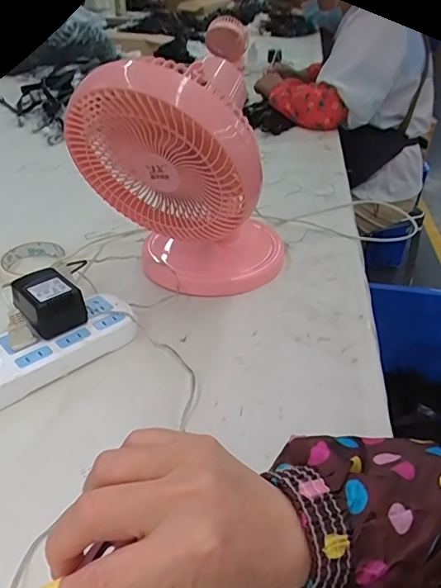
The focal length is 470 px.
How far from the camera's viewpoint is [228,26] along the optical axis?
5.512 feet

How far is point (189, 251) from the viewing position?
2.056 ft

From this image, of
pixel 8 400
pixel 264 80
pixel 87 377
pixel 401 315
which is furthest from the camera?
pixel 264 80

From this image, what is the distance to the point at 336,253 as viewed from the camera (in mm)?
653

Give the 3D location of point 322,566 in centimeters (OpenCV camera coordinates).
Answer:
(4.8, 12.7, 22.0)

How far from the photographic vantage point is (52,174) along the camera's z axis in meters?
0.885

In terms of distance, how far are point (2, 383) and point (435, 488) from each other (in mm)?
361

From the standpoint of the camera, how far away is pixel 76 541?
188mm

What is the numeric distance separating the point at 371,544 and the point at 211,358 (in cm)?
28.1

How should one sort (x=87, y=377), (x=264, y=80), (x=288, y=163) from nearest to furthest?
(x=87, y=377)
(x=288, y=163)
(x=264, y=80)

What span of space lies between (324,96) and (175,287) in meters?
0.848

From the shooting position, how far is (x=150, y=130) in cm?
45.1

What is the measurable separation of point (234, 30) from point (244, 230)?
1295 mm

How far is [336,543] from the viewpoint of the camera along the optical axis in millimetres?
228

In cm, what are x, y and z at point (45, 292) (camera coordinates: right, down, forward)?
(-17.5, -0.1, 47.2)

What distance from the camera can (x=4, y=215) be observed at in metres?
0.785

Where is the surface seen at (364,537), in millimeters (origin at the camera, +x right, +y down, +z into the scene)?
(72, 122, 237)

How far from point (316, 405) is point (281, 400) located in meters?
0.033

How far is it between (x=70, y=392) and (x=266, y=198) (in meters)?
0.545

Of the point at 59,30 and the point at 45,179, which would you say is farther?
the point at 59,30

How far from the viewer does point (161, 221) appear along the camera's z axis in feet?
1.867

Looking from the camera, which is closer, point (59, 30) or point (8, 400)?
point (8, 400)
